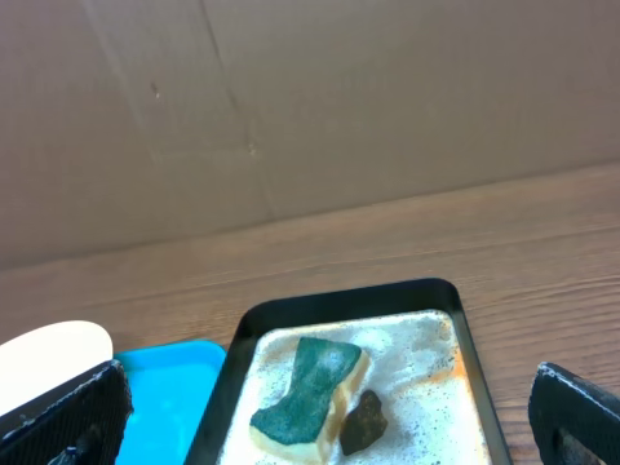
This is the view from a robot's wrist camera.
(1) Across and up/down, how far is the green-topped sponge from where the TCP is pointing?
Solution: 2.1cm left; 15.3cm down.
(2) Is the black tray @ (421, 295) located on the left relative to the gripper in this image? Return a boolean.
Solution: False
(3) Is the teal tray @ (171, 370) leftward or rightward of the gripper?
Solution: Left.
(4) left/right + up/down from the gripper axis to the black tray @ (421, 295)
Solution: 8.0cm right; 13.0cm down.
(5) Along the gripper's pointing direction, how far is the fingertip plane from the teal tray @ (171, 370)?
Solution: 22.6cm.
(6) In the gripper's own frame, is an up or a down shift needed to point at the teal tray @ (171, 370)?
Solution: Down.
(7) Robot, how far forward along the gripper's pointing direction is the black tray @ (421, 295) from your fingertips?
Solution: 23.6cm.
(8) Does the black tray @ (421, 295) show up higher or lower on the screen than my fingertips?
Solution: Higher.
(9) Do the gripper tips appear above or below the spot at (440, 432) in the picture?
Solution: Above.
